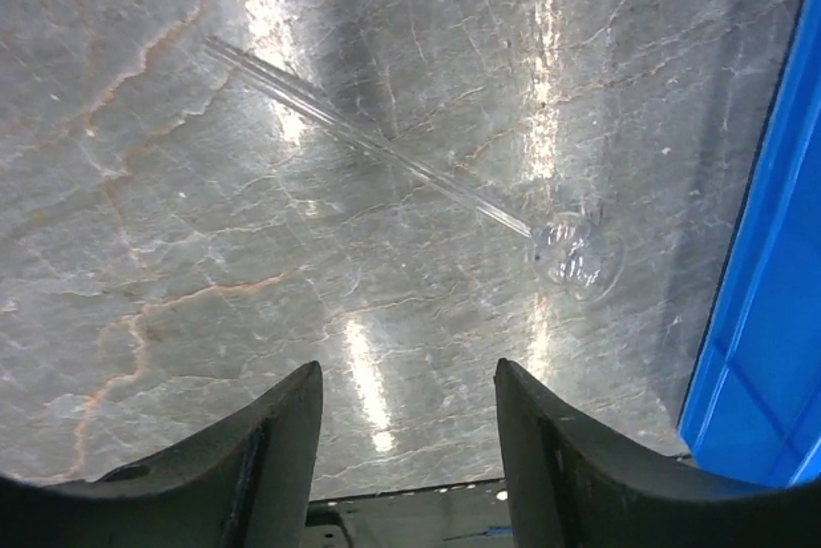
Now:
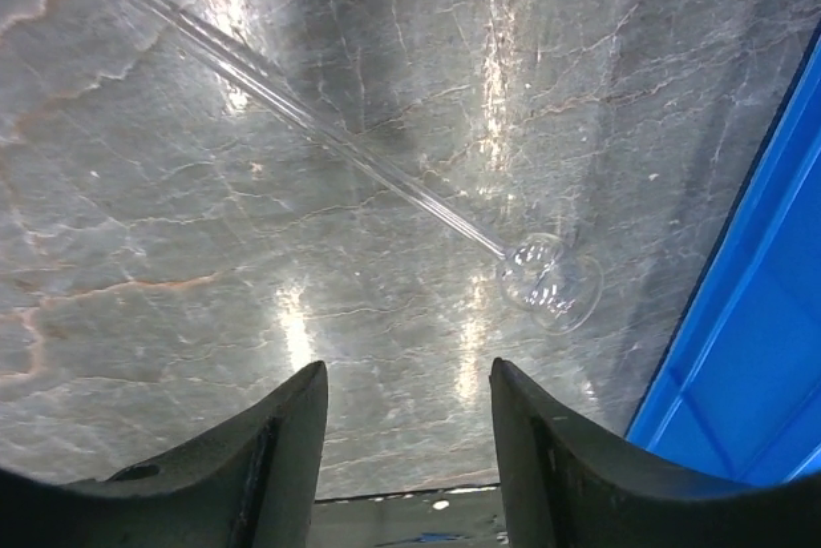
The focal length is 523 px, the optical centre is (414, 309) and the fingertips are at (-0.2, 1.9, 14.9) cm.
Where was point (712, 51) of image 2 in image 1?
[703, 29]
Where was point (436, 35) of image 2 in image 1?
[451, 47]
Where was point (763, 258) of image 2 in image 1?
[784, 217]
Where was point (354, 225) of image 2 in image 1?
[396, 220]
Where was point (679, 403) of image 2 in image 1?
[726, 375]
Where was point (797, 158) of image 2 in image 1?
[800, 117]
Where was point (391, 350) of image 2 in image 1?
[440, 337]
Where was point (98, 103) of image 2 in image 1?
[184, 135]
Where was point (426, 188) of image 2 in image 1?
[457, 181]
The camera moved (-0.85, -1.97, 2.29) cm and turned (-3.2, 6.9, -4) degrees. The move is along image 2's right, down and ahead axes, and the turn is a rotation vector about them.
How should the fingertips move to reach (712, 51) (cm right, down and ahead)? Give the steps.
Same point in image 1: (703, 29)
Lens distortion: small
Corrected for the turn = (703, 29) rotated by (3.2, -6.9, 4) degrees = (652, 27)
Shift in x = 652 - 712 = -60 px
Pixels from centre = 652 - 414 = 238 px
Depth = (focal length * move right - pixels from centre * move ahead) / shift = (523 * (-0.85) - 238 * 2.29) / (-60) = (-444.55 - 545.02) / (-60) = -989.57 / (-60) = 16.5 cm
Right of the camera ~ 9.6 cm
Down from the camera ~ -8.3 cm
From the fingertips = (right, down, depth) - fingertips = (9.6, -8.3, 16.5) - (-0.2, 1.9, 14.9) = (9.8, -10.2, 1.6) cm
If I closed now, would that point be between the fingertips? no
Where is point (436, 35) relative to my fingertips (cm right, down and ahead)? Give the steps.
Same point in image 1: (451, 47)
Lens distortion: small
Corrected for the turn = (451, 47) rotated by (3.2, -6.9, 4) degrees = (408, 11)
Shift in x = 408 - 436 = -28 px
Pixels from centre = 408 - 414 = -6 px
Depth = (focal length * move right - pixels from centre * move ahead) / shift = (523 * (-0.85) - (-6) * 2.29) / (-28) = (-444.55 - (-13.74)) / (-28) = -430.81 / (-28) = 15.4 cm
Right of the camera = (x - centre x) * depth / focal length = (436 - 414) * 15.4 / 523 = 0.6 cm
Down from the camera = (y - centre y) * depth / focal length = (35 - 309) * 15.4 / 523 = -8.1 cm
From the fingertips = (right, down, depth) - fingertips = (0.6, -8.1, 15.4) - (-0.2, 1.9, 14.9) = (0.8, -10.0, 0.5) cm
If I closed now, would that point be between the fingertips? no
